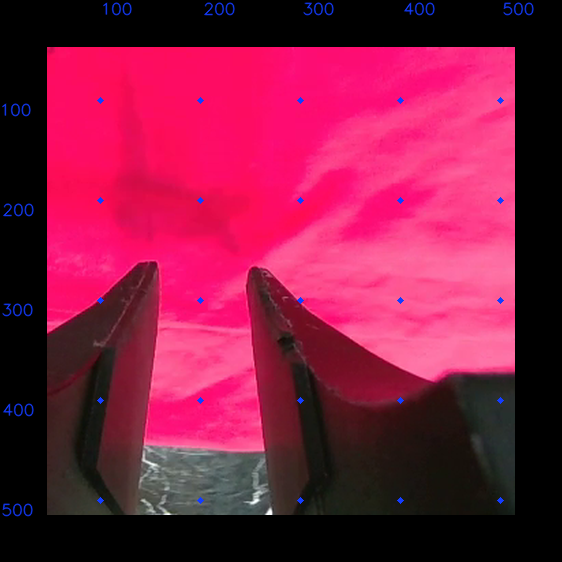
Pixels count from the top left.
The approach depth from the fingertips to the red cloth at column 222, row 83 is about 1.7 in.
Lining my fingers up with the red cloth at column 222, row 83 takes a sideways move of 0.2 in right.
